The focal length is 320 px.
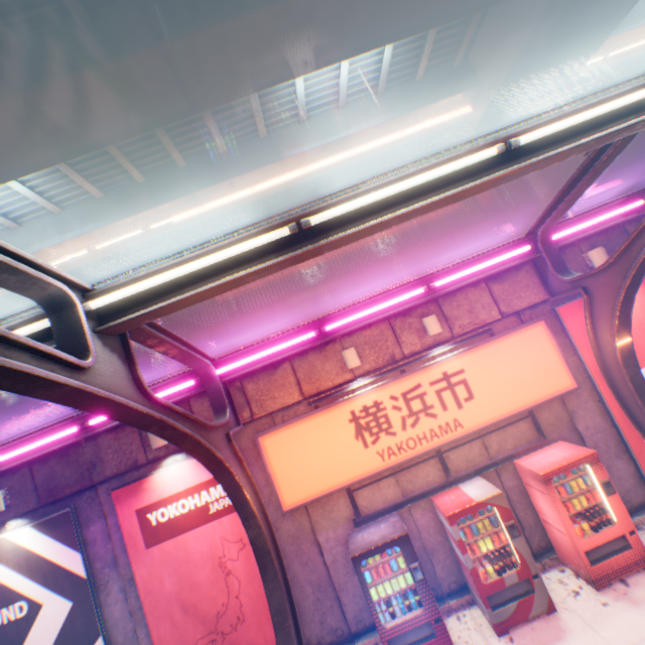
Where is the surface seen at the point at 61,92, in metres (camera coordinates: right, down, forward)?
(-6.38, -5.64, 7.89)

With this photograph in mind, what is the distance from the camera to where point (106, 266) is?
718 inches

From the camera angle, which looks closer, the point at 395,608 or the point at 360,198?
the point at 360,198

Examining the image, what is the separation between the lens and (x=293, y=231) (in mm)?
3240

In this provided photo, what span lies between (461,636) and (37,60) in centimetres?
1523

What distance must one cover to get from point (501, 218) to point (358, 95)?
31.6ft

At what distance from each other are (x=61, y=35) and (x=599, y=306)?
13343mm

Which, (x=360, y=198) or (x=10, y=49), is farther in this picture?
(x=10, y=49)

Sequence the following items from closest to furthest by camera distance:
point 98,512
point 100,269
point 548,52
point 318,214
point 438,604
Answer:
1. point 318,214
2. point 438,604
3. point 98,512
4. point 548,52
5. point 100,269

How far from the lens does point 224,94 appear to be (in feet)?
31.4

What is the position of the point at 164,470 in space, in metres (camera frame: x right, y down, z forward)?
(-3.33, 3.12, 6.82)

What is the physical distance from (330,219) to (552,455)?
638cm

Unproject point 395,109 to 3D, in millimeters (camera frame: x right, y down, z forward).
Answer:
(3067, -8948, 13539)

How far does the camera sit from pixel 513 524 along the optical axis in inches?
224

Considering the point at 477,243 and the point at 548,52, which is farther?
the point at 548,52

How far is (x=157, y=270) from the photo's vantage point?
11.0ft

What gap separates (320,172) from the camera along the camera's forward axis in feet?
49.5

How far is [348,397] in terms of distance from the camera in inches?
270

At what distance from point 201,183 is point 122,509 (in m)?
11.5

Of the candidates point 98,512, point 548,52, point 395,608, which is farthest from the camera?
point 548,52

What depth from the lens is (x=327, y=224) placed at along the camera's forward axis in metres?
3.53

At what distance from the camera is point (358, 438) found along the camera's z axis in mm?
6719

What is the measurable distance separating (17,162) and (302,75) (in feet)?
28.4
